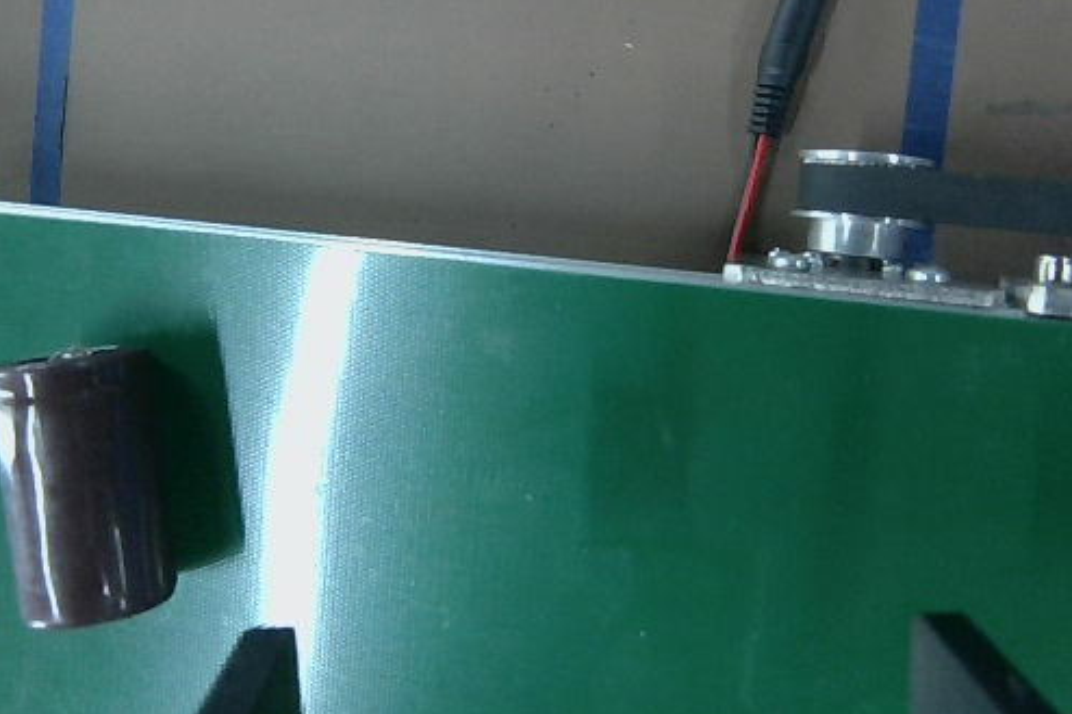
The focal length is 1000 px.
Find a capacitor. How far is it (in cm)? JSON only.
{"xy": [72, 411], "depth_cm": 20.5}
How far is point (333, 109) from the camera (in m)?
0.276
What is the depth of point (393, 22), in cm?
27.1
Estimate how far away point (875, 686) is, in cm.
19.0
